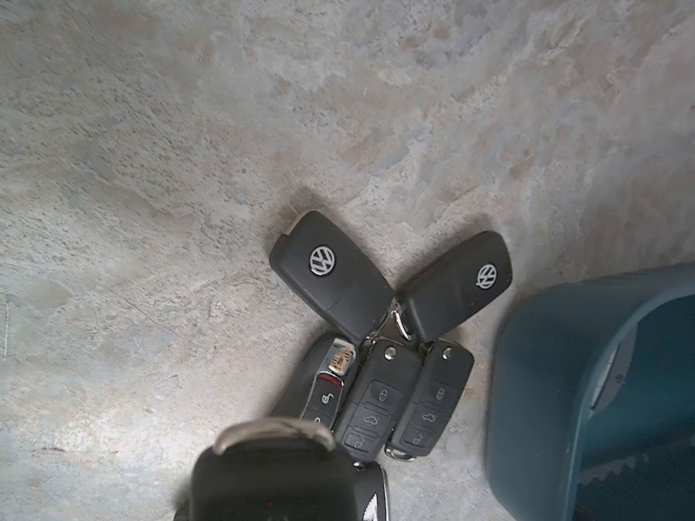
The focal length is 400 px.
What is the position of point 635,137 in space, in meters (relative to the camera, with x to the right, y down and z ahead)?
(0.161, -0.064, 0.273)

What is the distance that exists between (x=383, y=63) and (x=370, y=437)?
16.9 centimetres

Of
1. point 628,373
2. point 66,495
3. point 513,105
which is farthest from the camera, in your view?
point 628,373

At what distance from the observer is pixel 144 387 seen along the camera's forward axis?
166 millimetres

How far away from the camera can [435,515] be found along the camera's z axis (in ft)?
0.84

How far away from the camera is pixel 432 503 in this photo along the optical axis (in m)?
0.25

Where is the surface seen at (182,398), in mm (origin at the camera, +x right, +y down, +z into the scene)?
(-79, 61, 174)

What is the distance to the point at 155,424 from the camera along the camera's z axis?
17.0cm

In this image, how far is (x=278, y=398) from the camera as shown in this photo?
197 mm

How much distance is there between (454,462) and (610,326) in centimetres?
11.5

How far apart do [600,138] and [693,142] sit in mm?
75

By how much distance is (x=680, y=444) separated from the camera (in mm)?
346

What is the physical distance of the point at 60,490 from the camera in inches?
6.05

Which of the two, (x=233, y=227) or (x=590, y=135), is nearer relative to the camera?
(x=233, y=227)

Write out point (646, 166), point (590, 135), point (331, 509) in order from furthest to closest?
point (646, 166) → point (590, 135) → point (331, 509)

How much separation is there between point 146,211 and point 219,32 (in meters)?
0.07

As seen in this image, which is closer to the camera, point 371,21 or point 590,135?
point 371,21

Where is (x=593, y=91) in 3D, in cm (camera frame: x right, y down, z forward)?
(12.7, -8.2, 25.4)

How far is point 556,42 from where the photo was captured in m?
0.24

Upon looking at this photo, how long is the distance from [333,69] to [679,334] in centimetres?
29.8

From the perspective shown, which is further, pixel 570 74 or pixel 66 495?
pixel 570 74

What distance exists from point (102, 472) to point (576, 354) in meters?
0.23

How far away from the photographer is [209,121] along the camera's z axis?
0.17 metres
